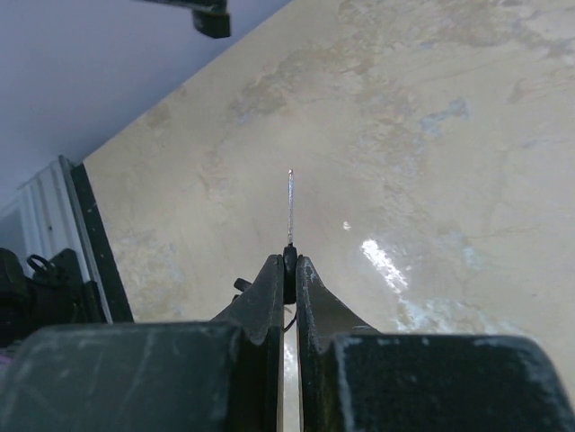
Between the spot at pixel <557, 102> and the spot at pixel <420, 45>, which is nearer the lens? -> the spot at pixel <557, 102>
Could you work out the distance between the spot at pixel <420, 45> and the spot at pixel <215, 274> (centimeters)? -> 38.8 centimeters
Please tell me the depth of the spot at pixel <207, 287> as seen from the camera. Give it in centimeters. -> 41.2 centimeters
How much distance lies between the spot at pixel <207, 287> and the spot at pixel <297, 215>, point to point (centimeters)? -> 13.5 centimeters
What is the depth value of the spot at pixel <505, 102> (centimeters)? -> 38.2 centimeters
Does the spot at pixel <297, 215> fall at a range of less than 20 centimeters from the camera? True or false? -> false
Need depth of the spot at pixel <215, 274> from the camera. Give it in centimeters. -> 41.5 centimeters
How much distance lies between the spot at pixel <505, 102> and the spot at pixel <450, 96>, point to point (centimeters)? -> 5.7 centimeters
